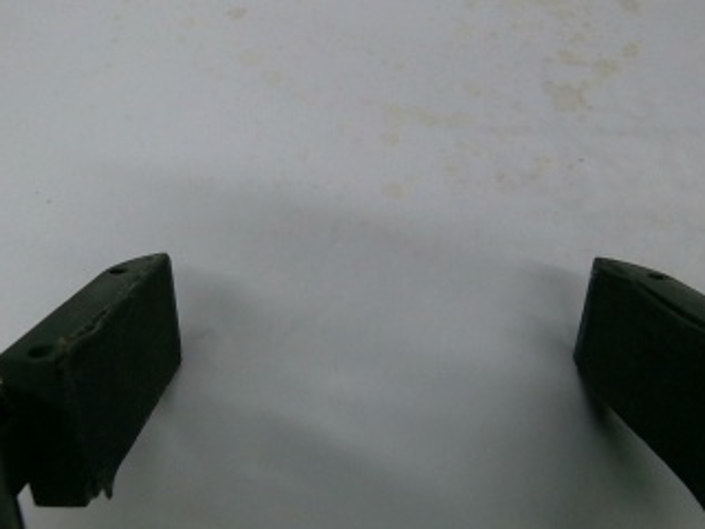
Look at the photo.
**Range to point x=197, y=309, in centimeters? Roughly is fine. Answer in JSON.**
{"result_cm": 11}

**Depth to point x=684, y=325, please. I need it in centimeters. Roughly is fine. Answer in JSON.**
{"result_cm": 7}

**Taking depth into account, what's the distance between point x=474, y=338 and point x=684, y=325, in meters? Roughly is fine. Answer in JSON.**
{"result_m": 0.04}

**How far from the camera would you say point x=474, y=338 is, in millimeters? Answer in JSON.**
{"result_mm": 108}

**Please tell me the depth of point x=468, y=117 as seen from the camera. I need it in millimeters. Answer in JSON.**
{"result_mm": 136}

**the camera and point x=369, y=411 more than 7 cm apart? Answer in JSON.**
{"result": true}

